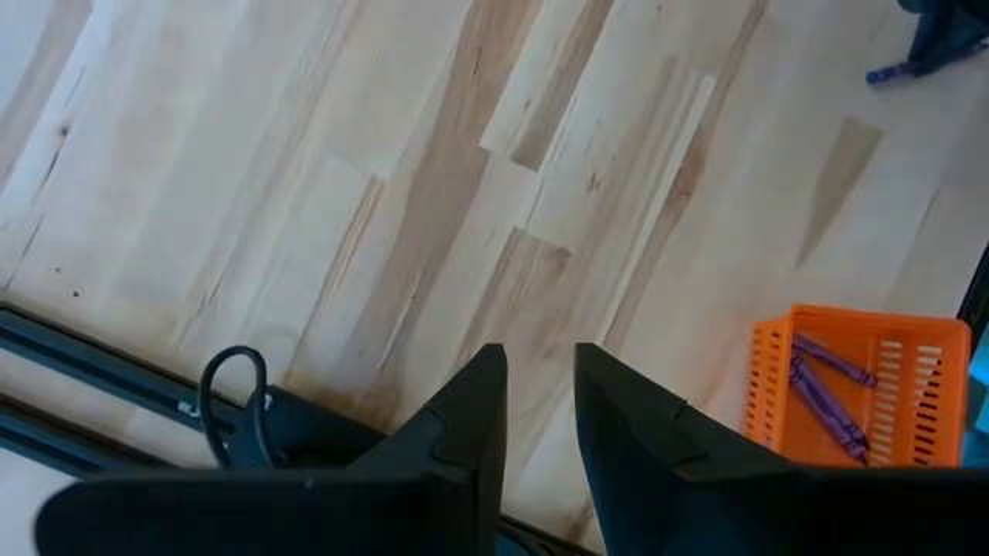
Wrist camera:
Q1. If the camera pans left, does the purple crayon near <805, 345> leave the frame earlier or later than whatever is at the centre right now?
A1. earlier

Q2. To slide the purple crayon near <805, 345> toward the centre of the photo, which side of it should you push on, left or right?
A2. right

